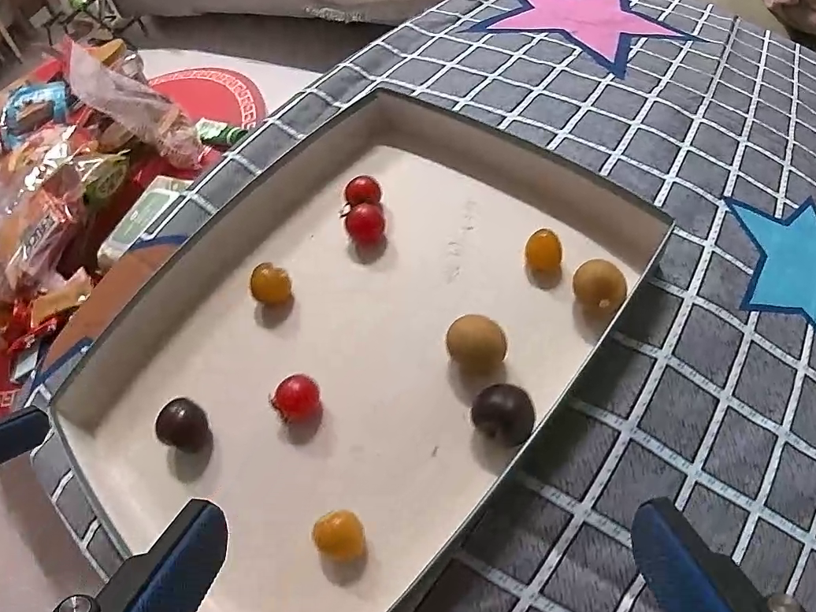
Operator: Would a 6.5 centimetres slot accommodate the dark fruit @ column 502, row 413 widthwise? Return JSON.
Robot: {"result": true}
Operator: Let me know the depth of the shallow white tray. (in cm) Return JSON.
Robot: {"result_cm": 21}
